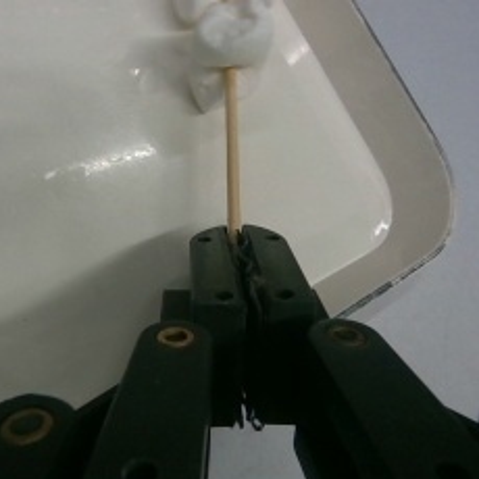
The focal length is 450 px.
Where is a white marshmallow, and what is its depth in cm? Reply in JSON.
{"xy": [236, 26], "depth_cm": 11.1}
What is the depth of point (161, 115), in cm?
12.5
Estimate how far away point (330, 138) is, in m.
0.144
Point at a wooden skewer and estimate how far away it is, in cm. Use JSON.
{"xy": [232, 157], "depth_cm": 11.2}
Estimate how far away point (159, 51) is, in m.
0.131
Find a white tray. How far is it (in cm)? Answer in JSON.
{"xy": [11, 146], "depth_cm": 10.6}
